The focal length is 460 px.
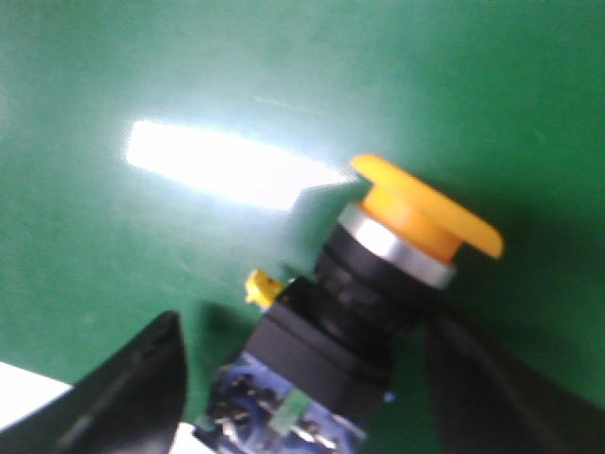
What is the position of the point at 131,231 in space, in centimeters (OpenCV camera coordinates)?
(-4.9, 0.4, 13.7)

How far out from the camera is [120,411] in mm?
71

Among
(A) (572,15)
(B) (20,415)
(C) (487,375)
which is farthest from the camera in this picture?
(B) (20,415)

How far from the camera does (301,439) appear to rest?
0.10 metres

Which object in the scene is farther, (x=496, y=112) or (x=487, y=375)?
(x=496, y=112)

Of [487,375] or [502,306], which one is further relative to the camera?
[502,306]

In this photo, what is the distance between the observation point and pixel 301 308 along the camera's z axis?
0.320 ft

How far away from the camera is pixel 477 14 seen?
4.79 inches

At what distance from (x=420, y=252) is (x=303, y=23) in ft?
0.24

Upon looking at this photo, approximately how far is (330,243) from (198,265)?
5.1 centimetres

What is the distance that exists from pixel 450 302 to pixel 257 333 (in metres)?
0.06

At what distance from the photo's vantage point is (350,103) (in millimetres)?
127

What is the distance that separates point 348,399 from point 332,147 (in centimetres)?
6.5

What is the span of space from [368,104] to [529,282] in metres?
0.06

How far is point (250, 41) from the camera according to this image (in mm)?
130

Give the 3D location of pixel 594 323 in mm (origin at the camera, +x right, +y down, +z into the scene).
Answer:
(76, 27, 120)

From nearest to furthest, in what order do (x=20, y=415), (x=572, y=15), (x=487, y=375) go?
(x=487, y=375) → (x=572, y=15) → (x=20, y=415)

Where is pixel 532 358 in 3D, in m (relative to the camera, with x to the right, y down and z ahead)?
(0.061, 0.037, 0.123)

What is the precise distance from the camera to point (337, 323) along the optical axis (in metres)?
0.09

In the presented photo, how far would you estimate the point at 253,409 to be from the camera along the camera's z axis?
0.324 feet

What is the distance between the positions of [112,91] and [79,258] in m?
0.05

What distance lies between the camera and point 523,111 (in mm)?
121

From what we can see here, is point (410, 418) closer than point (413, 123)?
Yes
